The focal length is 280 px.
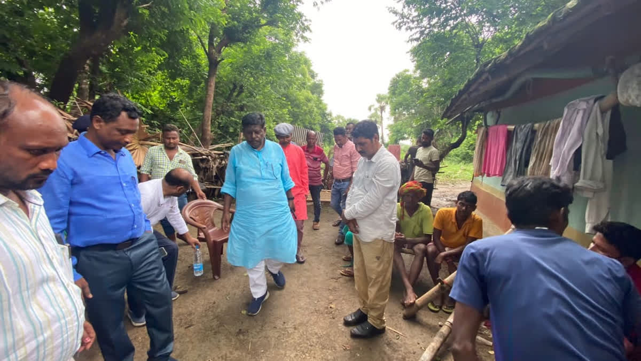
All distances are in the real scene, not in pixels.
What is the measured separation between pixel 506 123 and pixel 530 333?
16.7ft

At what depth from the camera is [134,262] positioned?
5.94 feet

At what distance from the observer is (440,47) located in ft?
26.9

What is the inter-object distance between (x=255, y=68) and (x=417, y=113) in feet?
49.0

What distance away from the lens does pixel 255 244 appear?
2822 millimetres

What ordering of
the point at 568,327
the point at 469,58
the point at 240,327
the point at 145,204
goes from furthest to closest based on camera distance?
the point at 469,58 > the point at 240,327 > the point at 145,204 > the point at 568,327

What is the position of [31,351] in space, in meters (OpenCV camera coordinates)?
(-0.92, 0.54, 0.90)

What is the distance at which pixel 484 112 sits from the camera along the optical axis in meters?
5.60

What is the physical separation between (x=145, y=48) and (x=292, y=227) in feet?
20.2

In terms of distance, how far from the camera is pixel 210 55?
9.20 metres

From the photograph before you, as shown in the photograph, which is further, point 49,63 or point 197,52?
point 197,52

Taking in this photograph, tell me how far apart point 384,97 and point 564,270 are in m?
38.6

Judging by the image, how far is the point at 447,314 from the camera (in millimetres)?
3016

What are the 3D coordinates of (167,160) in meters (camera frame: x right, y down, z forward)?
(-2.05, -0.27, 3.80)

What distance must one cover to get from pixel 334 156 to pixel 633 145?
3.86m

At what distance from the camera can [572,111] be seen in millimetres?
2303

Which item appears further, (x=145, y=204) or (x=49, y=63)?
(x=49, y=63)

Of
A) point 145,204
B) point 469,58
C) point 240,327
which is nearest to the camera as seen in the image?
point 145,204

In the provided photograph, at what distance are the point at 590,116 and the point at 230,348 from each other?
3.44 m

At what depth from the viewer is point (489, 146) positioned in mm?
4113

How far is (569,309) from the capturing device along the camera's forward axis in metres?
1.05

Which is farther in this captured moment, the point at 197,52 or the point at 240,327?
the point at 197,52

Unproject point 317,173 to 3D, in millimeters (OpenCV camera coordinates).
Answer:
(-57, -146, 5555)
